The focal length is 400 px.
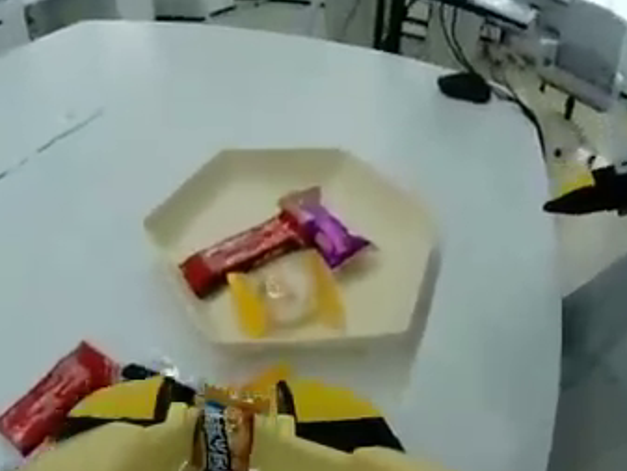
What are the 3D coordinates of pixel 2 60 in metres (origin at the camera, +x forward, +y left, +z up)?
(0.659, 0.732, 0.427)

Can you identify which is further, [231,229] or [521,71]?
[521,71]

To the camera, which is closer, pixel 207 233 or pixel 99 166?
pixel 207 233

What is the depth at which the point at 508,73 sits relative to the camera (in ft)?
9.71

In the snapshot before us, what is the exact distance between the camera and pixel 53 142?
1.289 feet

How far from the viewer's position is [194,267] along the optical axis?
26.2 centimetres

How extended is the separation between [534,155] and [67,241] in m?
0.55

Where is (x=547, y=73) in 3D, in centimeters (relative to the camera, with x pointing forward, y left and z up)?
(198.9, -152.9, 93.2)

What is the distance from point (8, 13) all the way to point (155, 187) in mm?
2269

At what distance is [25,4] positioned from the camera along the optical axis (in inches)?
61.28

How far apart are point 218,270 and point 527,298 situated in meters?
0.25

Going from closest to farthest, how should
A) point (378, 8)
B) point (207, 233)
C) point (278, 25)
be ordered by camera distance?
1. point (207, 233)
2. point (378, 8)
3. point (278, 25)

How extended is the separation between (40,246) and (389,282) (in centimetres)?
28.5

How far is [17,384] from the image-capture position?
187 millimetres

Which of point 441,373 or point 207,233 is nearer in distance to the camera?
point 441,373

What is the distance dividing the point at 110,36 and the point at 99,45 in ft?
0.28

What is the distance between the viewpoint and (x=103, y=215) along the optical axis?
31.0cm

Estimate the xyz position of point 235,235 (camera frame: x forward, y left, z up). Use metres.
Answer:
(0.281, 0.056, 0.000)

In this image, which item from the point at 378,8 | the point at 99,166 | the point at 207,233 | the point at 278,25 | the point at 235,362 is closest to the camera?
the point at 235,362

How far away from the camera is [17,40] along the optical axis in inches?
62.96

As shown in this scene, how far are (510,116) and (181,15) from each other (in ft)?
13.68

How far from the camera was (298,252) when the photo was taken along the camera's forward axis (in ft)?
0.96

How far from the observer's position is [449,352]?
249 millimetres
